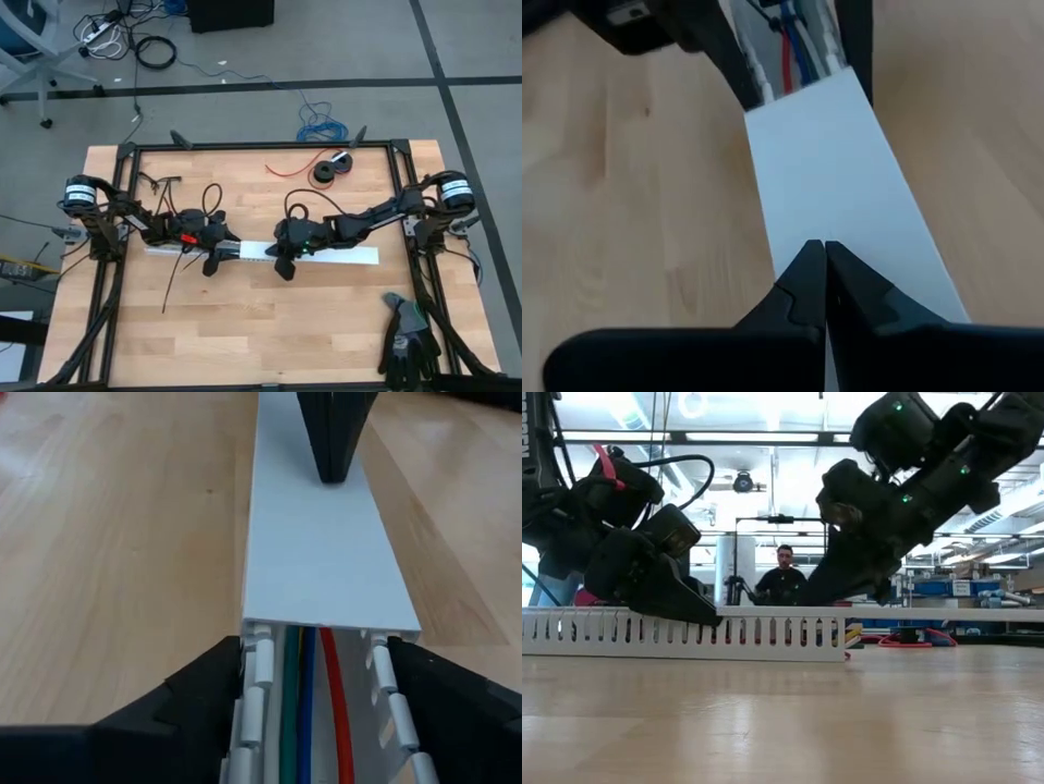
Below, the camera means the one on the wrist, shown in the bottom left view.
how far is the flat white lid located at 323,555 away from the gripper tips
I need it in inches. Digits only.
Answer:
1.3
